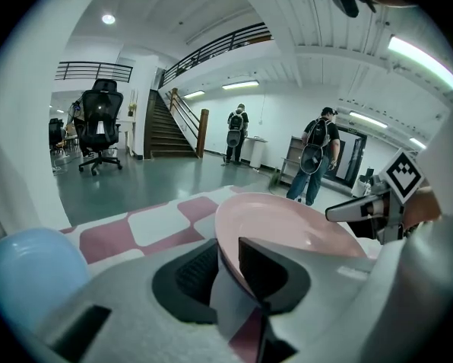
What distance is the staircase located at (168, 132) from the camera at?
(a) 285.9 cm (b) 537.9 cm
a
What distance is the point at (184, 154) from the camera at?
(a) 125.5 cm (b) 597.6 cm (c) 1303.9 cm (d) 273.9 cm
d
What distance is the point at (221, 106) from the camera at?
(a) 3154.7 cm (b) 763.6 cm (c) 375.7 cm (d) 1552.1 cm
c
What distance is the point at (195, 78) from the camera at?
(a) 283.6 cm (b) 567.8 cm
a
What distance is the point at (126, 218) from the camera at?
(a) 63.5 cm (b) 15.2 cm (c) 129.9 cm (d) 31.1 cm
b
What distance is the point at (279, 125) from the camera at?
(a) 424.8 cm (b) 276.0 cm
b
